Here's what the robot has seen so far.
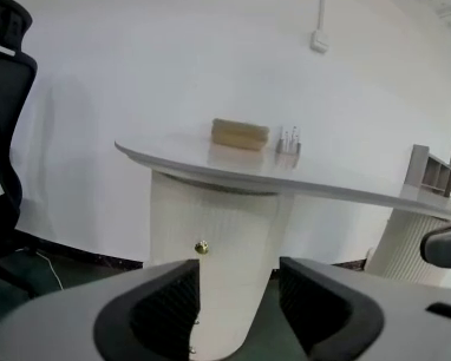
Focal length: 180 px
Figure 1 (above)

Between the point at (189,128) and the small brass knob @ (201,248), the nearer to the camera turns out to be the small brass knob @ (201,248).
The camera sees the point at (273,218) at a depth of 33.7 cm.
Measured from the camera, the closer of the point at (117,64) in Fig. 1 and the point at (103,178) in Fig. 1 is the point at (117,64) in Fig. 1.
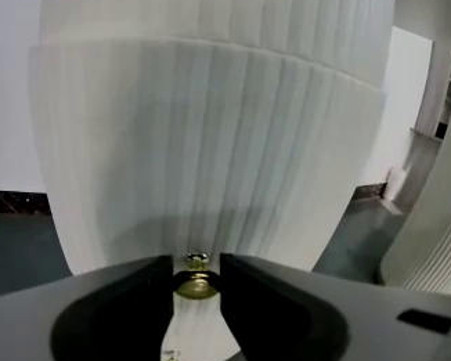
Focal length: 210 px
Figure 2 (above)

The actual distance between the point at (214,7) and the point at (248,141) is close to 5.3 cm.
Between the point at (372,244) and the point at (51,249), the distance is 106.7 cm.
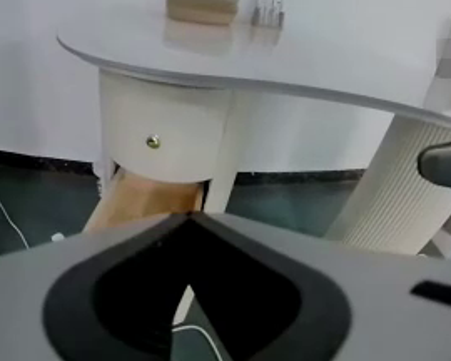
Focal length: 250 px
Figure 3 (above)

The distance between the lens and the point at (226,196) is 70.5 cm.
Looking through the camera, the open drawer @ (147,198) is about 68.4 cm away.
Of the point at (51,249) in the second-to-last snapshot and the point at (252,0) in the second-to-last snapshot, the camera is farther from the point at (51,249) in the second-to-last snapshot.
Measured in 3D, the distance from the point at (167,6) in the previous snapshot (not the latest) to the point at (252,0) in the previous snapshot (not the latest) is 3.1 cm.
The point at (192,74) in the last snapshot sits 29.5 cm from the camera.
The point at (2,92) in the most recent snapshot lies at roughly 69.9 cm from the camera.
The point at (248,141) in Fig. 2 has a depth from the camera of 8.6 cm.
